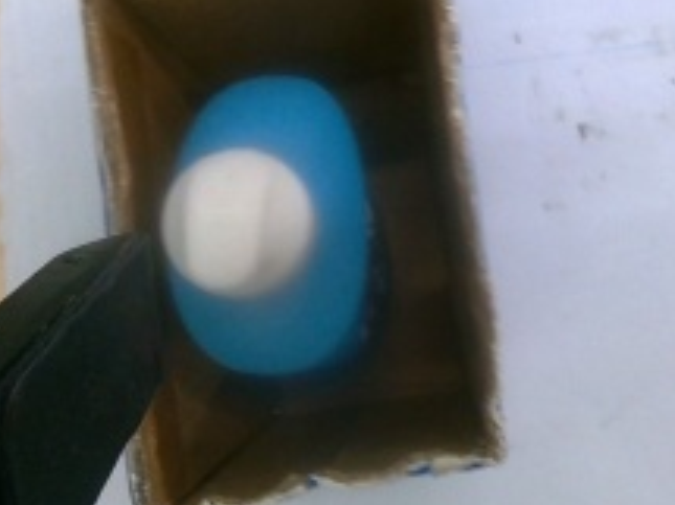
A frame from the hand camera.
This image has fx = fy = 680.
Please compute the straight-line distance between the surface at [375, 490] and the white cap @ [274, 227]. Measure in m. Format: JSON Answer: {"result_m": 0.228}
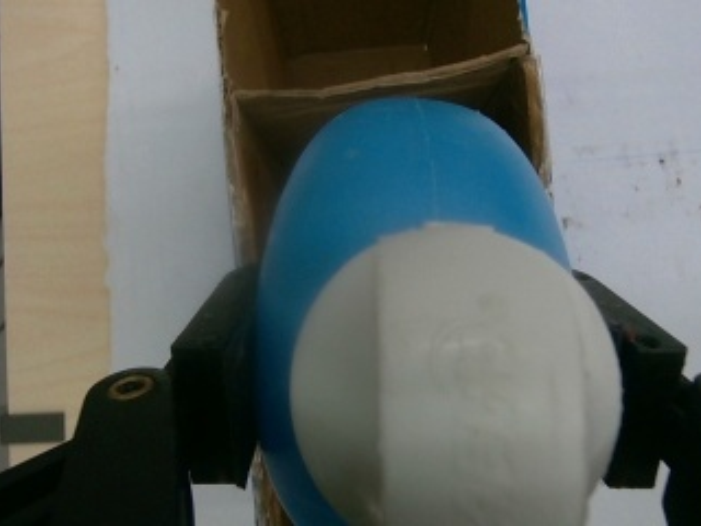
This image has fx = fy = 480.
Please compute the straight-line distance between the surface at [645, 307] and the white cap @ [452, 371]. Measure in m. Format: JSON Answer: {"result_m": 0.306}
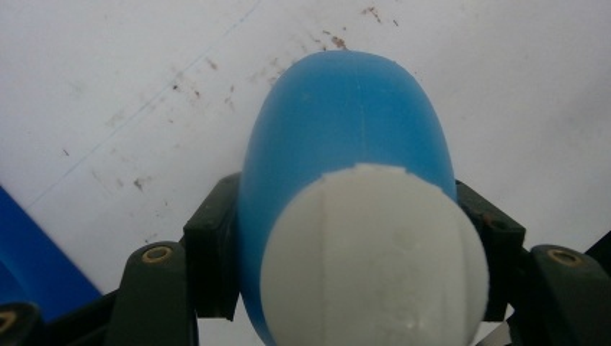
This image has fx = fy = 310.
Please compute the straight-line distance between the surface at [497, 327] and the surface at [54, 205]. Measure in m. Format: JSON Answer: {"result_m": 0.344}
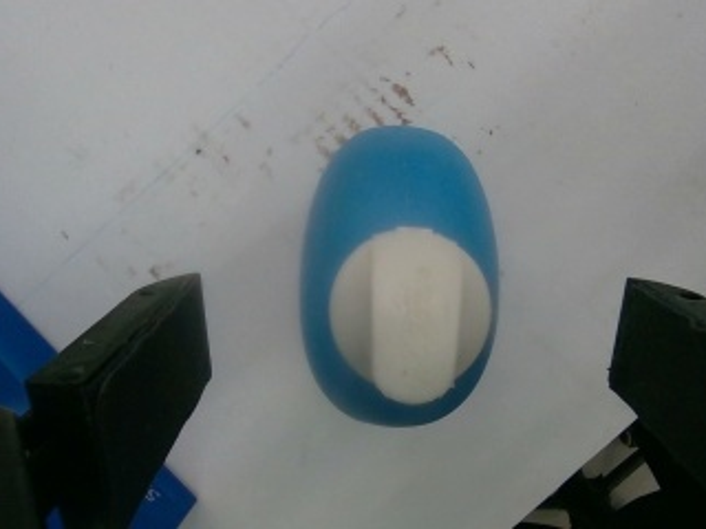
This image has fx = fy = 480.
Please compute the straight-line distance between the bottle @ [400, 274] and the surface at [442, 69]. Measure in m. Format: JSON Answer: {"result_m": 0.228}
